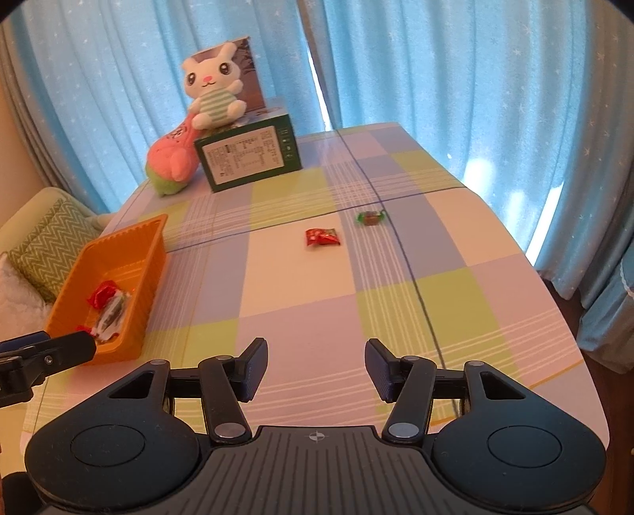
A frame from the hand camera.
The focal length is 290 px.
Q: Depth of the point at 122,131 from the viewer?
a. 91.9 centimetres
b. 199.6 centimetres
A: a
Q: Depth reading at the small green-wrapped candy at 371,217?
a. 65.6 centimetres
b. 43.5 centimetres
A: b
Q: From the camera, how far is the red candy packet at 322,237?
a. 19.9 centimetres
b. 41.7 centimetres
A: b
